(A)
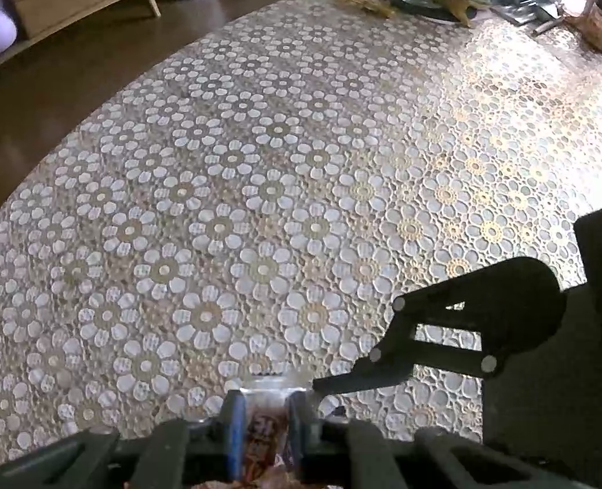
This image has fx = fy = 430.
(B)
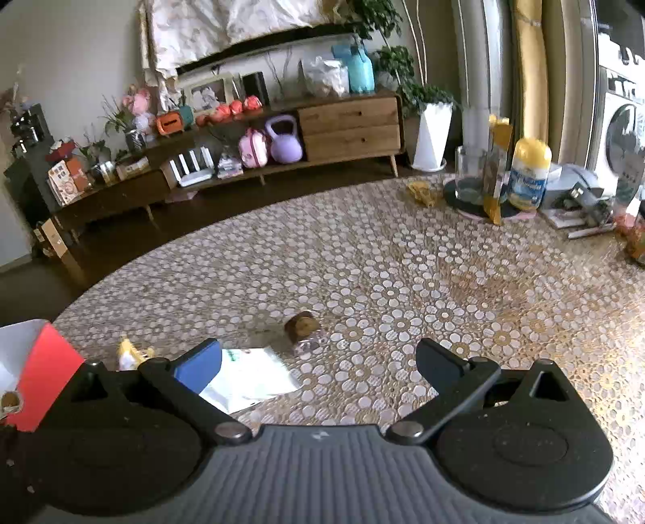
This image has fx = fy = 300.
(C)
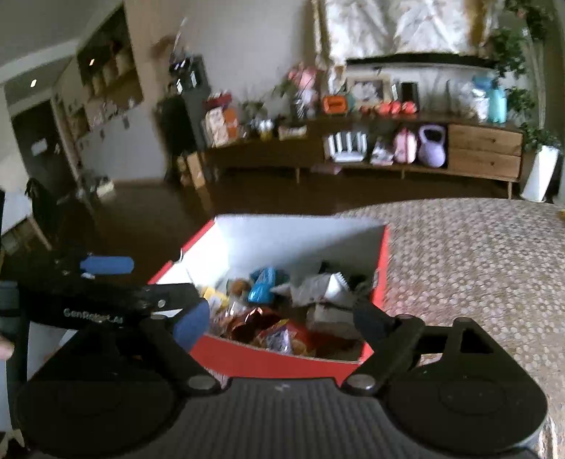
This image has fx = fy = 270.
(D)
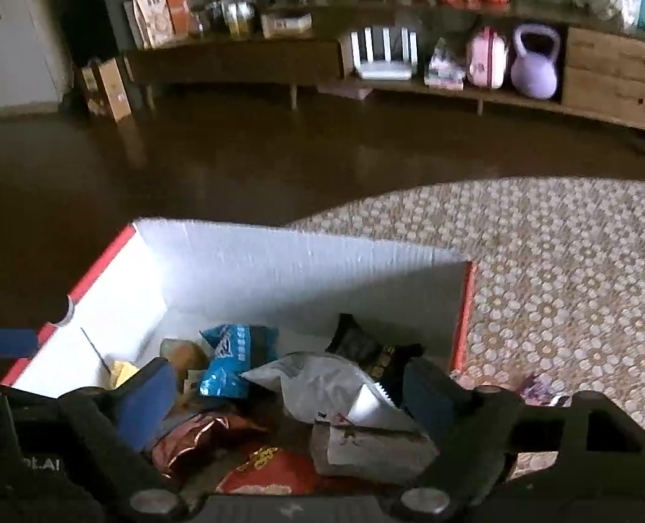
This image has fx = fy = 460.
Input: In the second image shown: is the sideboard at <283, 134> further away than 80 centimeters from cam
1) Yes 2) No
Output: 1) Yes
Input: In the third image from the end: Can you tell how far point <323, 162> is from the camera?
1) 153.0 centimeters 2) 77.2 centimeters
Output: 1) 153.0 centimeters
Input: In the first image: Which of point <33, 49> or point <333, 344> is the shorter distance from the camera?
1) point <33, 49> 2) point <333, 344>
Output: 2) point <333, 344>
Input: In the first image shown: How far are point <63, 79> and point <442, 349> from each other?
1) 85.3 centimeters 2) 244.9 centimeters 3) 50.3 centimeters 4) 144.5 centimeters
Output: 4) 144.5 centimeters
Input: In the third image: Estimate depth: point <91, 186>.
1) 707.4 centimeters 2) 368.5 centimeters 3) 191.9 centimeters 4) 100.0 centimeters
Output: 2) 368.5 centimeters
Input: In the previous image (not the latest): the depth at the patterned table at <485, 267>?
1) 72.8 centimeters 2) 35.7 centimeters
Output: 2) 35.7 centimeters
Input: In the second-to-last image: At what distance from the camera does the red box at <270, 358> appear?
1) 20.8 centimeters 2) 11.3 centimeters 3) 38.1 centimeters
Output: 1) 20.8 centimeters
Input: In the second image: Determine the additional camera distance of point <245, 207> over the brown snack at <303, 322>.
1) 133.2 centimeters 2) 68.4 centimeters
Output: 1) 133.2 centimeters
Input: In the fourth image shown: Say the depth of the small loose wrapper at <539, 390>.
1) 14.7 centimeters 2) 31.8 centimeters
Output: 2) 31.8 centimeters
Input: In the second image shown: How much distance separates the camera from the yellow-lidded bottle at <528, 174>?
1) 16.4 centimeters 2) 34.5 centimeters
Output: 2) 34.5 centimeters
